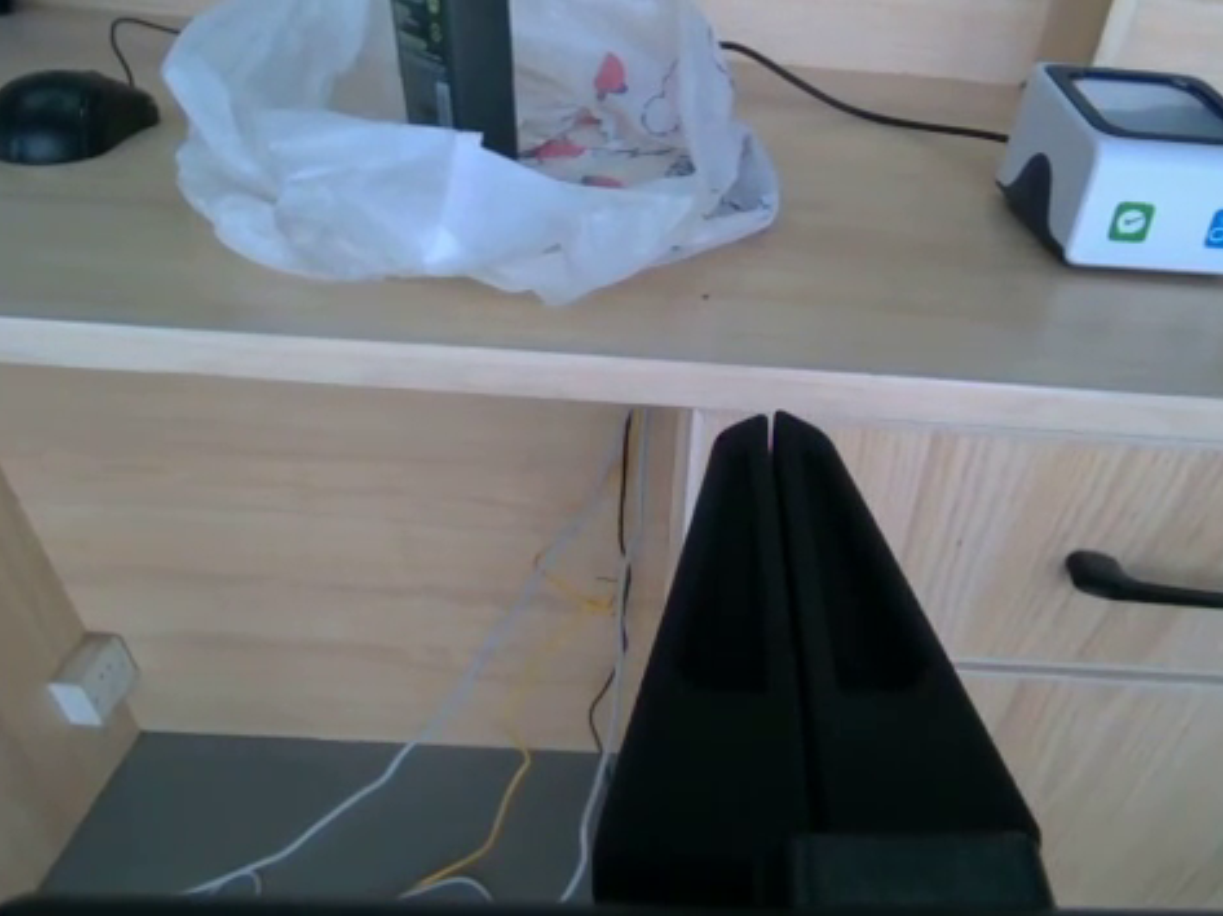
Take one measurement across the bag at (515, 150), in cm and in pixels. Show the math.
Real size ≈ 26.0 cm
Edges: (179, 150), (766, 150)
Size in pixels = 766 − 179 = 587 px
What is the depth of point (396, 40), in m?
0.428
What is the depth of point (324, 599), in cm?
106.2
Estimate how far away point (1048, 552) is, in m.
0.338
